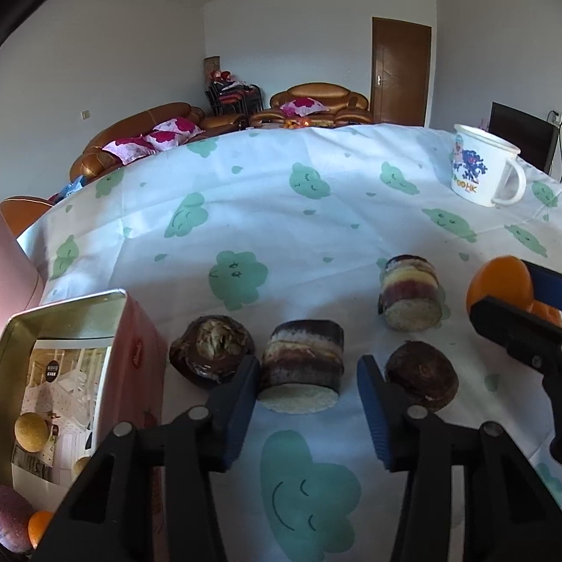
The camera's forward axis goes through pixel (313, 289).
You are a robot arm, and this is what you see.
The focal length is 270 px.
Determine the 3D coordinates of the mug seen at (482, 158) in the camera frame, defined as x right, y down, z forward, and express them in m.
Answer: (0.218, -0.171, 0.244)
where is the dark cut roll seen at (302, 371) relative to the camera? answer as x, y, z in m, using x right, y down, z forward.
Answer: (-0.002, 0.031, 0.104)
